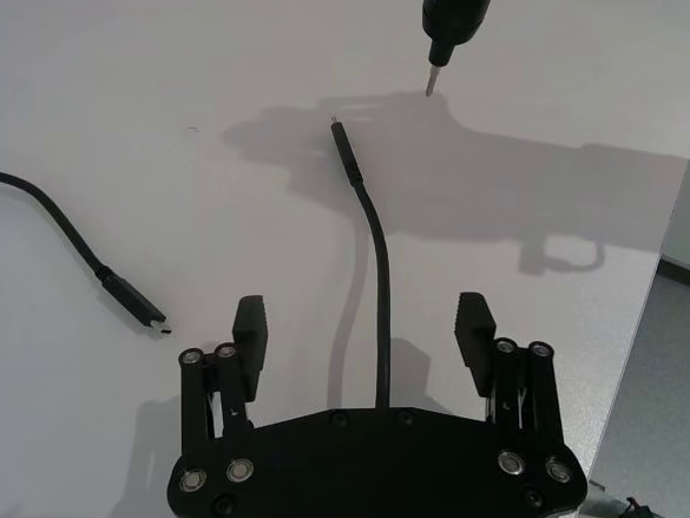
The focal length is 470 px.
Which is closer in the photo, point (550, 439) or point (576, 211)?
point (550, 439)

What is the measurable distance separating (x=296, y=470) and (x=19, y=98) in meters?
0.309

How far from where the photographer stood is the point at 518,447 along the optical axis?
0.103 metres

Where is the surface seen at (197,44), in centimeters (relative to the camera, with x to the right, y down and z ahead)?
(-10.1, -14.7, 31.6)

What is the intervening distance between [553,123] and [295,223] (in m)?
0.152

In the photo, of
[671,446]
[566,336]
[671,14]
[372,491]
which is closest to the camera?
[372,491]

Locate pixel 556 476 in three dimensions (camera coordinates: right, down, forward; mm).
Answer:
(45, 46, 97)

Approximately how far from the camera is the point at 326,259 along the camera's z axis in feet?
0.689

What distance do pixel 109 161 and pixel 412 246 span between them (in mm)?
168

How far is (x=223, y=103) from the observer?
0.273 metres

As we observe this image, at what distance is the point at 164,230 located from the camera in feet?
0.721

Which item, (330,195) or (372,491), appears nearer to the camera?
(372,491)

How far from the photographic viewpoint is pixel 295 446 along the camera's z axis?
0.105 m

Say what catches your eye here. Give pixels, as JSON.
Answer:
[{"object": "data cable", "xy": [379, 244]}]

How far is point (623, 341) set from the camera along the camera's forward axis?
0.183 meters

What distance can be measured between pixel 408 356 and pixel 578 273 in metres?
0.084

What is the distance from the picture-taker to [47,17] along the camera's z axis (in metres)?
0.360

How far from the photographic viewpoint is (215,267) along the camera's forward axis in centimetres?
20.9
